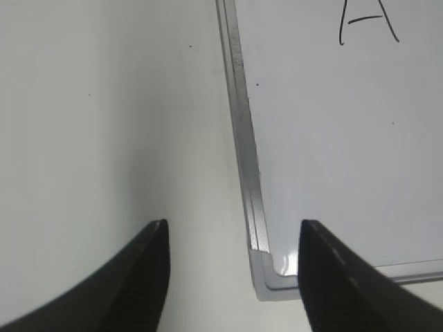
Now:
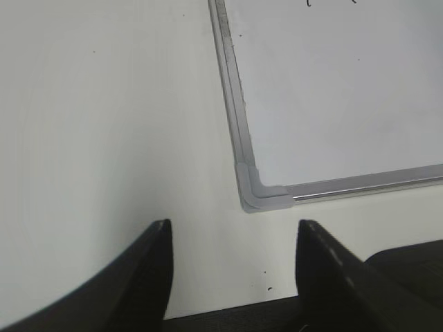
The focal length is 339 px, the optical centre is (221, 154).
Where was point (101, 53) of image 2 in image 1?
[98, 101]
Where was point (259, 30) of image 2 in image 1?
[279, 77]
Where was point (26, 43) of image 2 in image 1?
[12, 86]
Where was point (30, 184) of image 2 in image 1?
[37, 259]
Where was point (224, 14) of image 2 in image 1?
[239, 53]
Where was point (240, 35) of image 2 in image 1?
[257, 84]
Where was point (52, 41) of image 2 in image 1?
[40, 83]
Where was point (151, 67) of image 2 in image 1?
[156, 121]
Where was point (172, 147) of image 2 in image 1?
[180, 222]
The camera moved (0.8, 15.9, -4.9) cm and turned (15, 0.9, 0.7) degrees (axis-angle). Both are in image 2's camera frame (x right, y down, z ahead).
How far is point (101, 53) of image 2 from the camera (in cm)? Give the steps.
In image 1: (98, 101)
Lens distortion: small
Corrected for the turn = (98, 101) rotated by (-15, -0.9, -0.7) degrees = (93, 192)
Disparity in y = 192 - 53 = 139 px
Pixels from centre = 192 - 154 = 38 px
Depth = (focal length * move down - pixels from centre * move ahead) / disparity = (339 * 15.9 - 38 * (-4.9)) / 139 = (5390.1 - (-186.2)) / 139 = 5576.3 / 139 = 40.1 cm
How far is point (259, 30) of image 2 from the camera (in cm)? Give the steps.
In image 1: (279, 77)
Lens distortion: small
Corrected for the turn = (279, 77) rotated by (-15, -0.9, -0.7) degrees = (272, 166)
Disparity in y = 166 - 30 = 136 px
Pixels from centre = 166 - 154 = 12 px
Depth = (focal length * move down - pixels from centre * move ahead) / disparity = (339 * 15.9 - 12 * (-4.9)) / 136 = (5390.1 - (-58.8)) / 136 = 5448.9 / 136 = 40.1 cm
